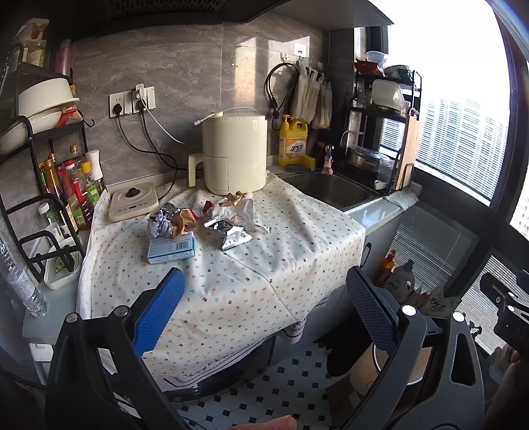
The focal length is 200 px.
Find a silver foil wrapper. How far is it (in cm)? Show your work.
Position in the image: (235, 233)
Edges: (217, 217), (238, 245)
Size in pixels = sqrt((238 - 217)^2 + (245 - 217)^2) = 35 px
True size ≈ 8.1 cm
Distance from the camera = focal length * true size / size in pixels = 200 * 8.1 / 35 = 46.3 cm
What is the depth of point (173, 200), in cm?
61.0
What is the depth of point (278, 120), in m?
0.852
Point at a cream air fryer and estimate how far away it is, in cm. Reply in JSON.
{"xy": [234, 141], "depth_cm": 56.4}
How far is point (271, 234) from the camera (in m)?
0.487
